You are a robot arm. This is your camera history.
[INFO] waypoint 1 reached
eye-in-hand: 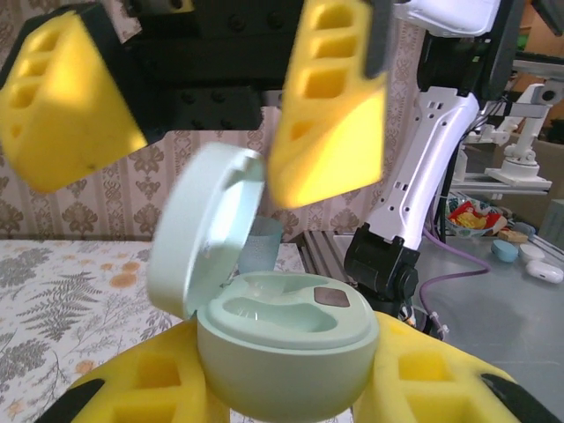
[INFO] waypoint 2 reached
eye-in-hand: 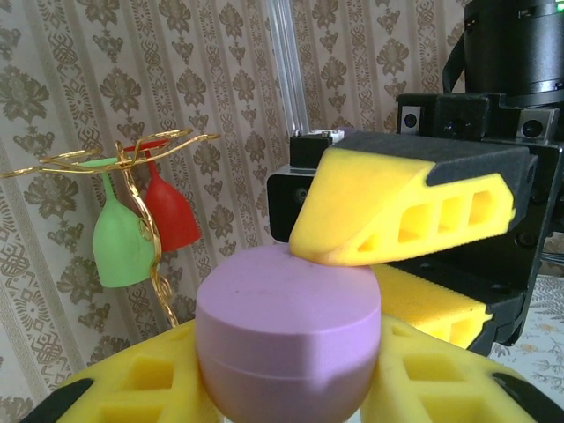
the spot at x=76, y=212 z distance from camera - 51 cm.
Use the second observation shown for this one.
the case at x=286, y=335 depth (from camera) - 6 cm.
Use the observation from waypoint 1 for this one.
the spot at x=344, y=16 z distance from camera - 10 cm.
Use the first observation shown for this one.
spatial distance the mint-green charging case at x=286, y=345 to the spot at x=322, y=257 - 61 cm.
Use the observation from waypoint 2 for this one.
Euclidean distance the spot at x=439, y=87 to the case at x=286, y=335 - 73 cm.
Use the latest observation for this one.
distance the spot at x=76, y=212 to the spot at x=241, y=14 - 55 cm.
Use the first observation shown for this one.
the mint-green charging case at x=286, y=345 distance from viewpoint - 6 cm.
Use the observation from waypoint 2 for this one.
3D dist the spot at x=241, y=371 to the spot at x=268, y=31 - 90 cm.
